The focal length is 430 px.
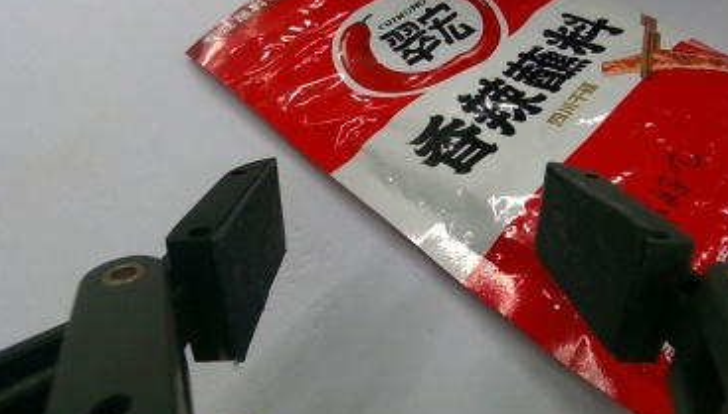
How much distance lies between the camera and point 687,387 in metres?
0.07

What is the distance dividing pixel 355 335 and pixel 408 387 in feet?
0.07

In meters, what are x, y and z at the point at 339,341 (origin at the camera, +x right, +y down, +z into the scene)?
(-0.007, 0.039, 0.126)

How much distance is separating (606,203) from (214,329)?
0.249 feet

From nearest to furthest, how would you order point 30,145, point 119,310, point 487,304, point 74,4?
point 119,310 < point 487,304 < point 30,145 < point 74,4

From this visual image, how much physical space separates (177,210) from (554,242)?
0.12 m

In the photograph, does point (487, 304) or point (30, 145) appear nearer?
point (487, 304)

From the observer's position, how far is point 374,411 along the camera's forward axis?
11.5 cm

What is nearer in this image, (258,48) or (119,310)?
(119,310)

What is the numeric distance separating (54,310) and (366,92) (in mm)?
129

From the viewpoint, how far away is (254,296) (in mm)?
89

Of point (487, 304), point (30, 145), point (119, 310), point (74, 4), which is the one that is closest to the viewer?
point (119, 310)

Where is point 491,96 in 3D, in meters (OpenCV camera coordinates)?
(0.048, -0.042, 0.159)

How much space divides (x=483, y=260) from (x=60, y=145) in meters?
0.17

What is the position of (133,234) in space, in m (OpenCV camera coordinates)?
(-0.079, 0.010, 0.151)

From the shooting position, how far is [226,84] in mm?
180

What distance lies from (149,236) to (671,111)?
181 mm

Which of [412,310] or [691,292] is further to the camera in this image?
[412,310]

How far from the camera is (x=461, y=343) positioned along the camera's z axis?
0.12m

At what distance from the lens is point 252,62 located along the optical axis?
184 millimetres

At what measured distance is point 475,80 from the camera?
166 mm

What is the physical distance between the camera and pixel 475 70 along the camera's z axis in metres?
0.17

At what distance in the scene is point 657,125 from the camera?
0.14m
